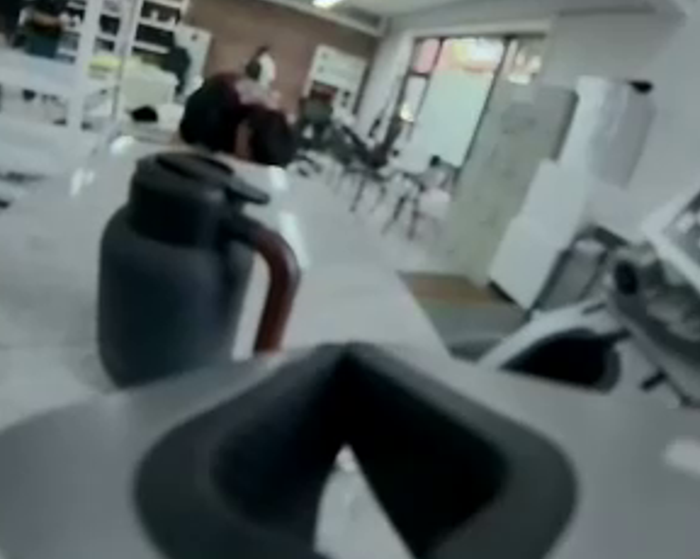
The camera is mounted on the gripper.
As far as I can tell, the surface at [538, 171] is 246 cm from the camera.
Comparing the surface at [601, 205] and the surface at [368, 331], the more distant object is the surface at [601, 205].
The segment joining the surface at [538, 171] and the surface at [343, 132] has a length of 241 cm.
The estimated depth of the surface at [35, 181] from the camera is 153 cm.
The image puts the surface at [343, 132] at a depth of 409 cm.
Comparing the surface at [88, 113] with the surface at [98, 229], the object at greater depth is the surface at [88, 113].
